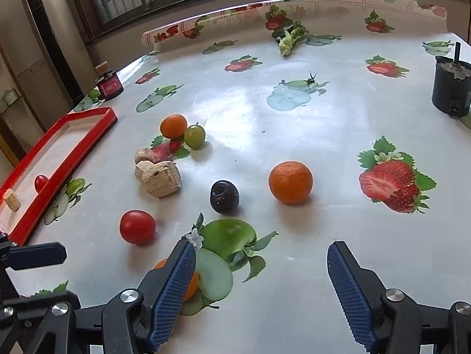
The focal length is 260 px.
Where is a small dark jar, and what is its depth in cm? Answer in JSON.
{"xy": [110, 86], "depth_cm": 50.4}
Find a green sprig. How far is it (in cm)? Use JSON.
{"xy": [289, 40], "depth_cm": 44.9}
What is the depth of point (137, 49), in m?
1.636
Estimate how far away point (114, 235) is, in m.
0.228
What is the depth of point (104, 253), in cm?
21.5
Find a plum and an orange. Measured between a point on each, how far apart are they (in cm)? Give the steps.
Plum: at (225, 197), depth ≈ 20.7 cm
Orange: at (291, 182), depth ≈ 20.0 cm
Gap across the image ≈ 5.4 cm
Depth gap = 20.7 − 20.0 = 0.7 cm
Total distance = √(gap across the image² + depth gap²) = √(5.4² + 0.7²) = 5.4 cm
